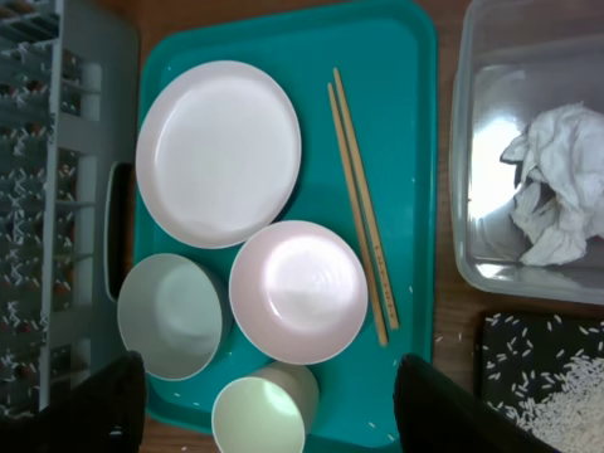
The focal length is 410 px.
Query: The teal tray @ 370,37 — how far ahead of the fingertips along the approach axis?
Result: approximately 337 mm
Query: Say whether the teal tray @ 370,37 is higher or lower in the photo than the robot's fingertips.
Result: higher
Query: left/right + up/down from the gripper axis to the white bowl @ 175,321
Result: 101 mm to the left and 205 mm down
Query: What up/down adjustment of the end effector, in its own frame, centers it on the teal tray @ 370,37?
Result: 73 mm up
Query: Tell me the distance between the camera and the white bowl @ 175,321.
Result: approximately 437 mm
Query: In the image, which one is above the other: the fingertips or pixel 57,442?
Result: the fingertips
